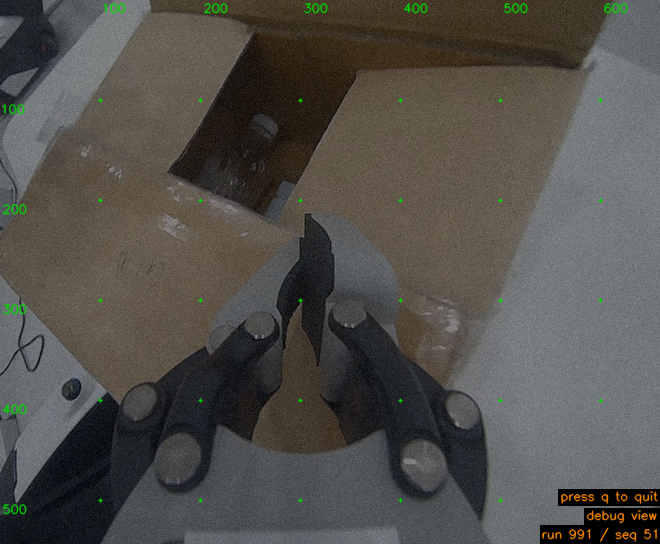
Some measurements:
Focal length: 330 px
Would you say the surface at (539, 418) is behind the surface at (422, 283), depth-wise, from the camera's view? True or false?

True.

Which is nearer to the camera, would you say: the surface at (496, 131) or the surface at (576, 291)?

The surface at (496, 131).

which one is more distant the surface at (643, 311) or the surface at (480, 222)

The surface at (643, 311).

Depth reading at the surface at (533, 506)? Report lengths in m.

0.241 m.

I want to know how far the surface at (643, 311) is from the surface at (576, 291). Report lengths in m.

0.046 m.

